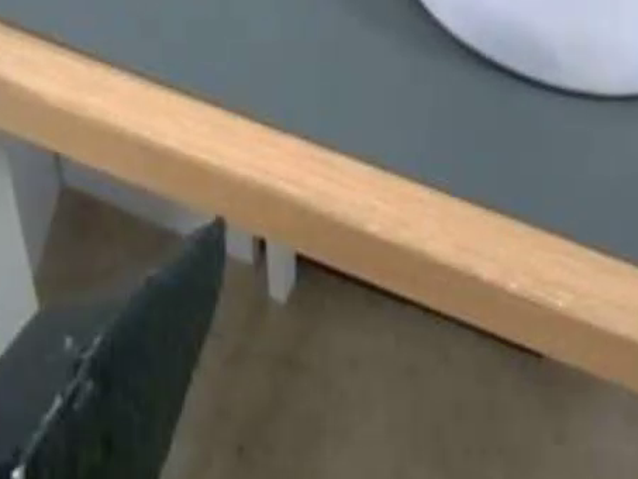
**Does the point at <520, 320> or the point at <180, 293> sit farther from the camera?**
Farther: the point at <520, 320>

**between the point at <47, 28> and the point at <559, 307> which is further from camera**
The point at <47, 28> lies farther out.

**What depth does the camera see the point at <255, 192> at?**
Looks like 29.0 cm.

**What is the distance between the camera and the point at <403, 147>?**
Its depth is about 30.2 cm.

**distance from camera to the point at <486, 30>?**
Roughly 32.2 cm from the viewpoint.

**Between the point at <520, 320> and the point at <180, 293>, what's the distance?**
About 18.5 cm.

